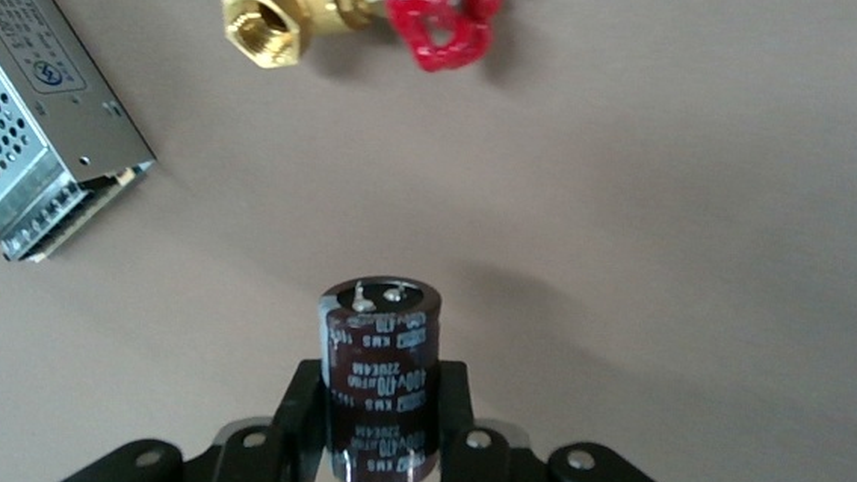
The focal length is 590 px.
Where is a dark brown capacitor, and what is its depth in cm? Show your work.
Location: (380, 370)
Endpoints: (325, 385), (437, 385)
Apparent size = 437 − 325 = 112 px
True size ≈ 2.7 cm
Depth = focal length × true size / apparent size = 590 × 2.7 / 112 = 14.2 cm
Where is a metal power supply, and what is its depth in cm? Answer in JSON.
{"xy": [5, 111], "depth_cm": 20.9}
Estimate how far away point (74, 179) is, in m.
0.207
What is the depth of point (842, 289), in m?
0.163
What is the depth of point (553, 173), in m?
0.184
